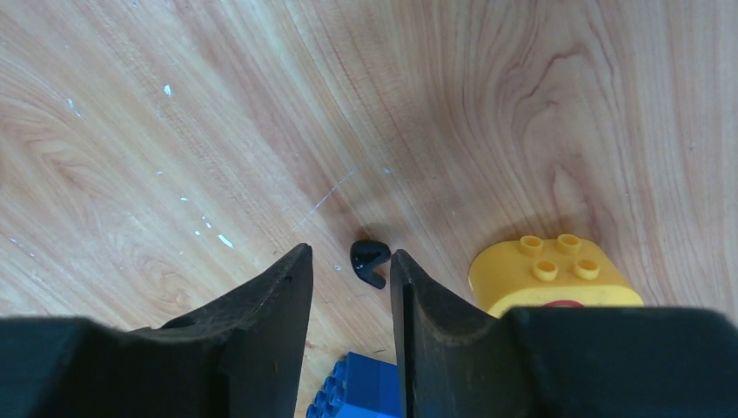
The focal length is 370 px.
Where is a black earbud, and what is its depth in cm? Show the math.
Position in the image: (370, 252)
Opposite edges: (365, 281), (372, 240)
Span in pixels = sqrt((372 - 365)**2 + (281 - 240)**2) = 42 px
Real span ~ 2.0 cm
Depth = focal length * real span / span in pixels = 370 * 2.0 / 42 = 17.6 cm
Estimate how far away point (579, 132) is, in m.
0.14
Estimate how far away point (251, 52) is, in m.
0.13
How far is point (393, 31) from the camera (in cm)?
12.7
